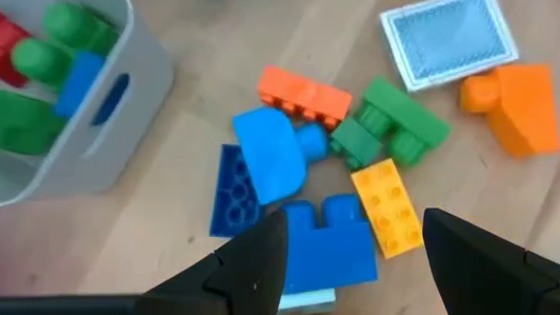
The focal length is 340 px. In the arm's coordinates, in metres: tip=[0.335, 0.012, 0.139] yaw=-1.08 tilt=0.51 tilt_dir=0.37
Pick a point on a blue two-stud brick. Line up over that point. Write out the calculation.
Blue two-stud brick: pixel (321, 243)
Going straight down, the gripper lands at: (326, 217)
Gap right in the picture: about -0.003 m
Gap up in the picture: about -0.016 m
Picture right, in the arm's axes = (cos(yaw), sin(yaw)) = (cos(-1.08), sin(-1.08)) = (0.471, -0.882)
Picture up, in the arm's axes = (-sin(yaw), cos(yaw)) = (0.882, 0.471)
Move = gap right * picture right + gap up * picture up = -0.003 * (0.471, -0.882) + (-0.016) * (0.882, 0.471) = (-0.016, -0.005) m
New position = tip + move = (0.335, 0.012) + (-0.016, -0.005) = (0.319, 0.007) m
Length of the move = sqrt((-0.016)^2 + (-0.005)^2) = 0.017 m
Lined up to begin with (within 0.02 m)? 0.017 < 0.02, so yes
